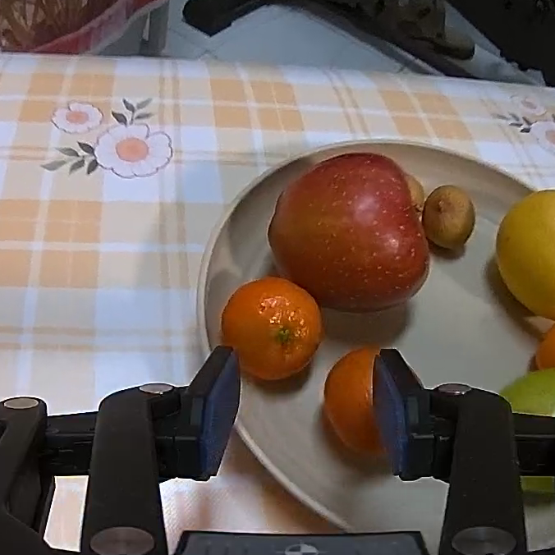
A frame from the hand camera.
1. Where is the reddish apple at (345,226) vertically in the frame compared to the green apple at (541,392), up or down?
Up
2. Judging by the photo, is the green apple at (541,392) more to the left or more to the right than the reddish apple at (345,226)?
Right
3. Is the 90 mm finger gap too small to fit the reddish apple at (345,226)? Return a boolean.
False
